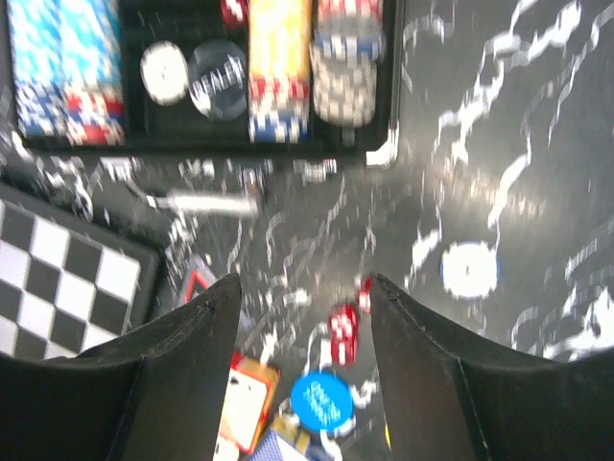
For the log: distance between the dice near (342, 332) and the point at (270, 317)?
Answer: About 0.063 m
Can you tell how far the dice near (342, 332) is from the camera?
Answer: About 0.275 m
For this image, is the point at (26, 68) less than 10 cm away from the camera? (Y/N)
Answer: N
